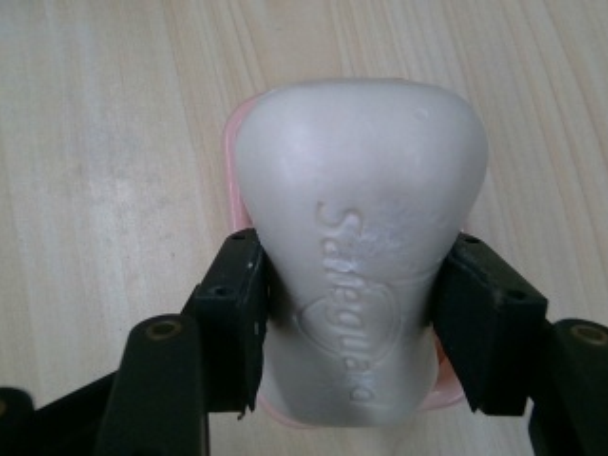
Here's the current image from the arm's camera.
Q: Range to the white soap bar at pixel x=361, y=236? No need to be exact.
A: I'd say 8 cm.
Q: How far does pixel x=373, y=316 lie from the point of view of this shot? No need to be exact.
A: Somewhere near 8 cm.
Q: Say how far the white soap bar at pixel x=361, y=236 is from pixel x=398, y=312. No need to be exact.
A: Looks like 2 cm.
